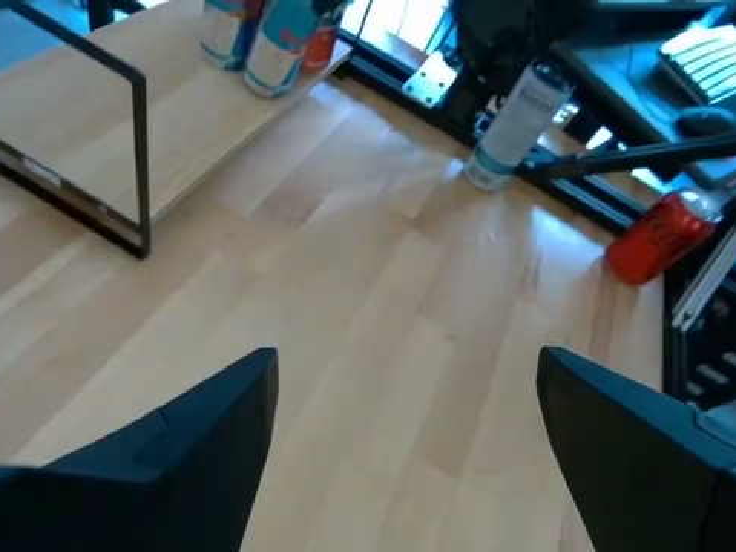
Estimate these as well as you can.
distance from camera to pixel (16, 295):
14.3 in.
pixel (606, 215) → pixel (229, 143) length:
19.7 in.
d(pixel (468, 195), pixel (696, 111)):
19.0 in.
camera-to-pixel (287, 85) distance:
20.6 in.
